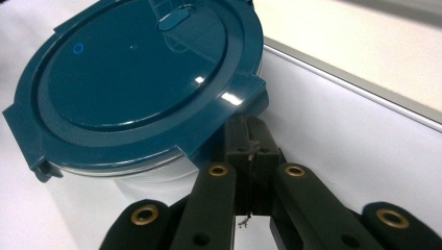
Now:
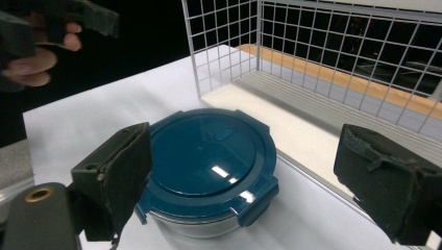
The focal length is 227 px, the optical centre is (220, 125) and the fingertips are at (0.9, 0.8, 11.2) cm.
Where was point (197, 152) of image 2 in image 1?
[129, 55]
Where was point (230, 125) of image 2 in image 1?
[185, 3]
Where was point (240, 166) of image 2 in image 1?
[201, 63]
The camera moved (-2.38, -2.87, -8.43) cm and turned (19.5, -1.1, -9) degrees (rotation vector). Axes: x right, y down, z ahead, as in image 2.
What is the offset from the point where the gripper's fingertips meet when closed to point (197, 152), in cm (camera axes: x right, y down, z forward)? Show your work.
In image 1: (129, 55)
Lens distortion: small
Corrected for the turn = (129, 55) rotated by (-19.5, 1.1, 9) degrees = (144, 122)
Disparity in x = 144 − 197 = -53 px
Pixels from centre = 144 − 220 = -76 px
Depth = (focal length × move right − pixels from centre × move ahead) ÷ disparity = (227 × (-2.38) − (-76) × (-8.43)) ÷ (-53) = (-540.26 − 640.68) ÷ (-53) = -1180.94 ÷ (-53) = 22.3 cm
Right of the camera = (x − centre x) × depth ÷ focal length = (197 − 220) × 22.3 ÷ 227 = -2.3 cm
Down from the camera = (y − centre y) × depth ÷ focal length = (152 − 125) × 22.3 ÷ 227 = 2.7 cm
Offset = (right, down, depth) − fingertips = (-2.3, 2.7, 22.3) − (0.9, 0.8, 11.2) = (-3.2, 1.9, 11.1) cm
Between the fingers? no
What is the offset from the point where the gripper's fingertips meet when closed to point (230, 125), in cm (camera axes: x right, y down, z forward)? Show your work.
In image 1: (185, 3)
Lens distortion: small
Corrected for the turn = (185, 3) rotated by (-19.5, 1.1, 9) degrees = (205, 87)
Disparity in y = 87 − 125 = -38 px
Pixels from centre = 87 − 125 = -38 px
Depth = (focal length × move down − pixels from centre × move ahead) ÷ disparity = (227 × (-2.87) − (-38) × (-8.43)) ÷ (-38) = (-651.49 − 320.34) ÷ (-38) = -971.83 ÷ (-38) = 25.6 cm
Right of the camera = (x − centre x) × depth ÷ focal length = (230 − 220) × 25.6 ÷ 227 = 1.1 cm
Down from the camera = (y − centre y) × depth ÷ focal length = (125 − 125) × 25.6 ÷ 227 = 0.0 cm
Offset = (right, down, depth) − fingertips = (1.1, 0.0, 25.6) − (0.9, 0.8, 11.2) = (0.2, -0.8, 14.4) cm
Between the fingers? no
